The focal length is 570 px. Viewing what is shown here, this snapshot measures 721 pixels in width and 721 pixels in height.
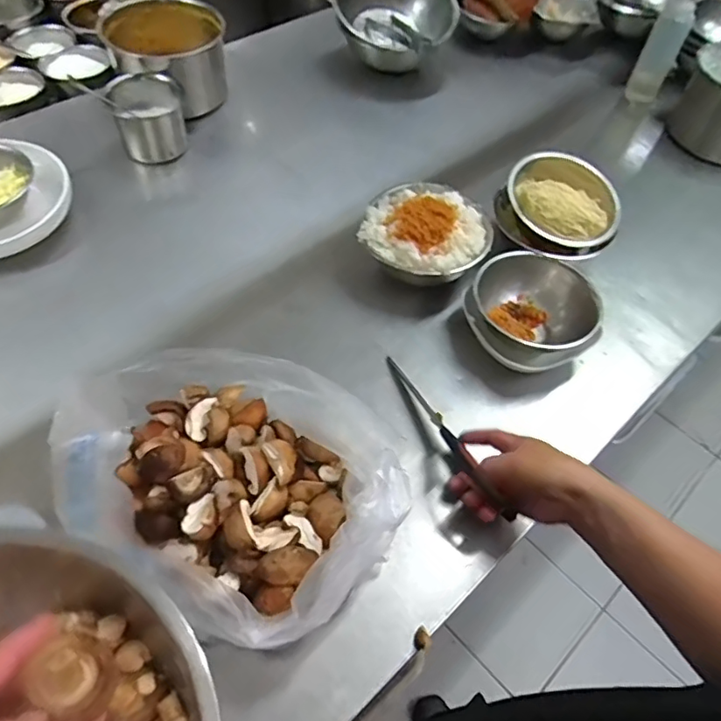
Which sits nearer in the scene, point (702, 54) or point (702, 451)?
point (702, 54)

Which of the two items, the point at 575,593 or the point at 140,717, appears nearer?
the point at 140,717

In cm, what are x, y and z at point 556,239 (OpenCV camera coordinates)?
(25.5, -15.8, 74.6)

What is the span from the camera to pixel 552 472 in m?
0.516

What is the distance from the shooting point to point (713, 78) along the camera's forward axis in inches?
39.49

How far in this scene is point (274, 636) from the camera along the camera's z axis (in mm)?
448

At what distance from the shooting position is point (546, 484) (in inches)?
20.34

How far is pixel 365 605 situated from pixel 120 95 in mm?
805

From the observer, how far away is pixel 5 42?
1.088 metres

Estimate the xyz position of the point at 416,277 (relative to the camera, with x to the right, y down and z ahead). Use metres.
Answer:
(0.072, -0.106, 0.731)

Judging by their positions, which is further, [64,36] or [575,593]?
[575,593]

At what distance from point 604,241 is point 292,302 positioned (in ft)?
1.393

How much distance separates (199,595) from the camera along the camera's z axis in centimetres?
46.3

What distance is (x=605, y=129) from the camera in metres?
1.109

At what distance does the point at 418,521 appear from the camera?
587 millimetres

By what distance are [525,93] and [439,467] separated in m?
0.865

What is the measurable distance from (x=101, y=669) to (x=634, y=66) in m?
1.321

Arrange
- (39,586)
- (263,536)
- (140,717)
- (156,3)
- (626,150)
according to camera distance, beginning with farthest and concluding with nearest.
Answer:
(626,150)
(156,3)
(263,536)
(39,586)
(140,717)

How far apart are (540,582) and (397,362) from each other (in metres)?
0.972

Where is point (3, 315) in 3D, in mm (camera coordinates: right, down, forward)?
(-457, -58, 731)

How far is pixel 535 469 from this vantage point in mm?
521

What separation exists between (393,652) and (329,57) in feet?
3.279

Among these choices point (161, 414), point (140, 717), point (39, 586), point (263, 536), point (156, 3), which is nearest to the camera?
point (140, 717)
